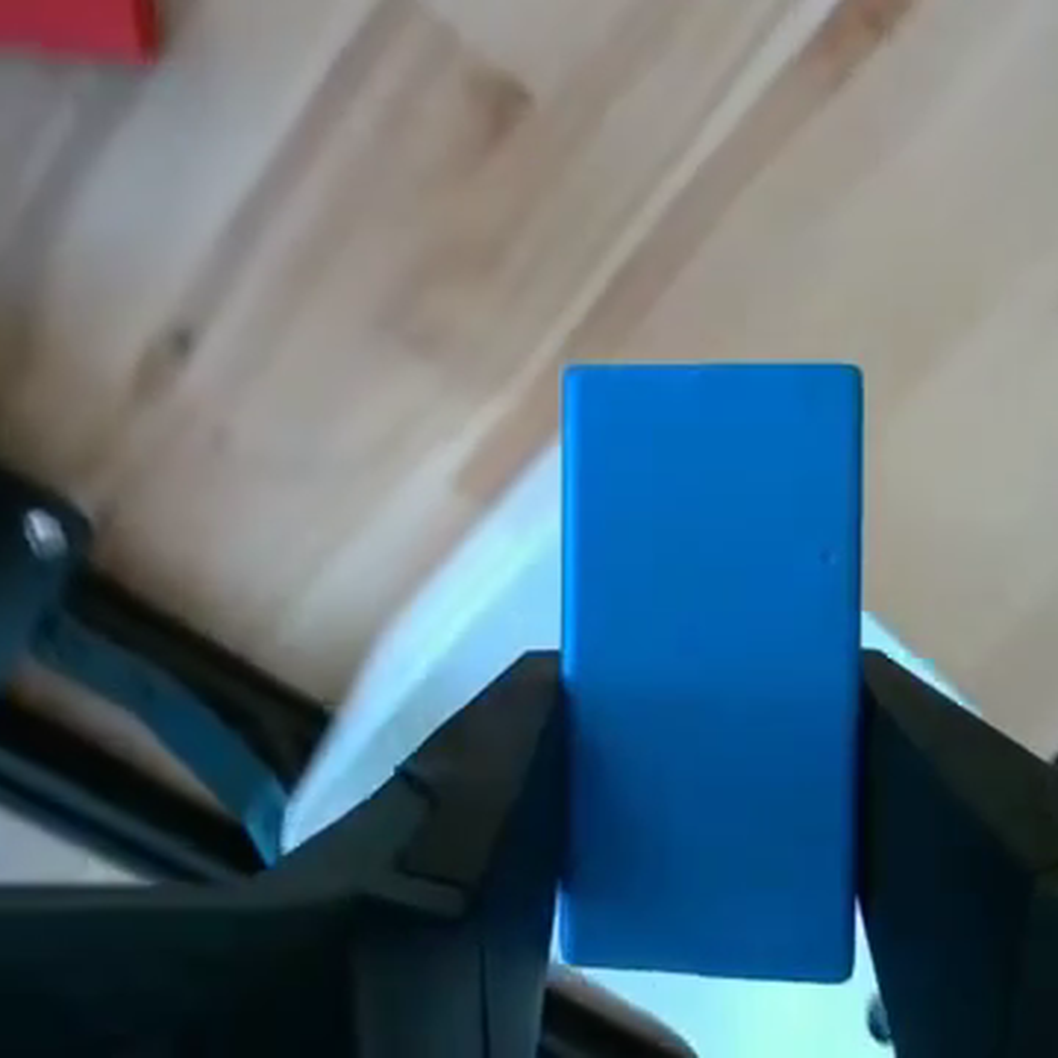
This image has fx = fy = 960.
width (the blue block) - 29 mm
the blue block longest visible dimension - 59 mm
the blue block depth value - 92 mm
